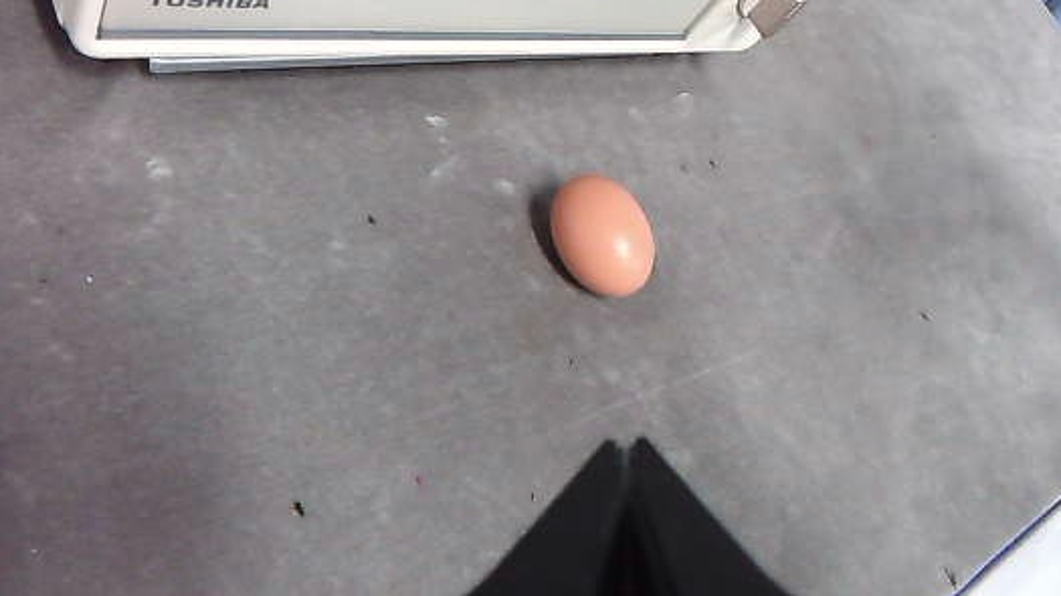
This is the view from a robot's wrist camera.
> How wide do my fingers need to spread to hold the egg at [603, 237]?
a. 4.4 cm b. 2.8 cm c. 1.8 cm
a.
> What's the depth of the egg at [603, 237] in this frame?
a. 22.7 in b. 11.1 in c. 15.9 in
c.
